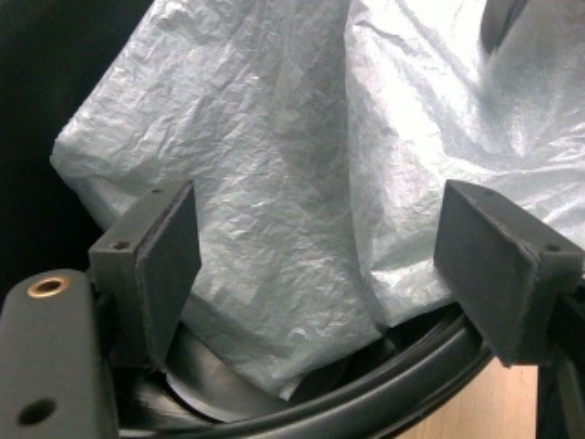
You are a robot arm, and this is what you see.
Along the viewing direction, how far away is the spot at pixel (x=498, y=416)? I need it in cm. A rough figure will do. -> 32 centimeters
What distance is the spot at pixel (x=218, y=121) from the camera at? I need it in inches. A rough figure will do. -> 8 inches
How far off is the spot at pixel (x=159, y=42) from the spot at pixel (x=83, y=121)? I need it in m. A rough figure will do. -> 0.06 meters
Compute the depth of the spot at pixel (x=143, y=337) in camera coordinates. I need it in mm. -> 76 millimeters
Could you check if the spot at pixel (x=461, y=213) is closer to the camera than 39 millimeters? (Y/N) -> N
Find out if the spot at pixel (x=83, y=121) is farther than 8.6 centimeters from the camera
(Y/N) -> Y
